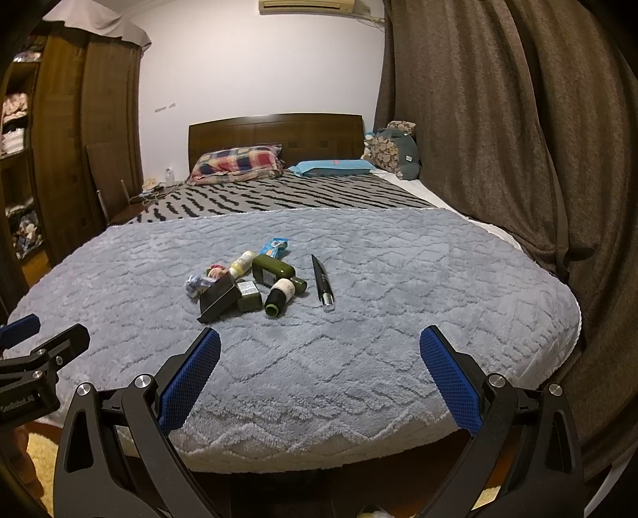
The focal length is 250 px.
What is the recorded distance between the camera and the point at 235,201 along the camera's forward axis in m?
1.08

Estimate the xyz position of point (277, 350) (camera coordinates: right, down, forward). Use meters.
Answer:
(-0.052, 0.111, 0.297)

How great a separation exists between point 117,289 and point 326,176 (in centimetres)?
141.6

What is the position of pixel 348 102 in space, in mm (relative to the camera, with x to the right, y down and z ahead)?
(252, -1346, 1745)

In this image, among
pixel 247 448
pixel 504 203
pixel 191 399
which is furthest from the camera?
pixel 504 203

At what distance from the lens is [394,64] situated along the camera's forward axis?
4.844 ft

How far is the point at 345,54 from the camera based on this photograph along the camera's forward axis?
1.52 metres

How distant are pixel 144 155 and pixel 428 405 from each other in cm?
251.2

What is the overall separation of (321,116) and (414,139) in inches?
29.94

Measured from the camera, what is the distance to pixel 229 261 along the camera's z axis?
52.0 centimetres

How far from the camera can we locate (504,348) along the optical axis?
28.5cm

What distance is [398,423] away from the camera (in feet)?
0.78

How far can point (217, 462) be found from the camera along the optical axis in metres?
0.22

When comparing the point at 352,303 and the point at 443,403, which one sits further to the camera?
the point at 352,303

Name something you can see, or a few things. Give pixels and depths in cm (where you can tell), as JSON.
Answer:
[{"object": "black box", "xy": [218, 299], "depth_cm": 33.7}, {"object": "yellow rug", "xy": [40, 458]}, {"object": "pen", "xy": [323, 285], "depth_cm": 39.8}]

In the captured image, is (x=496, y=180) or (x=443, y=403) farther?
(x=496, y=180)

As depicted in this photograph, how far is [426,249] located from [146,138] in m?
2.35

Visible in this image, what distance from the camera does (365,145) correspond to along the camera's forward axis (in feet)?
6.15
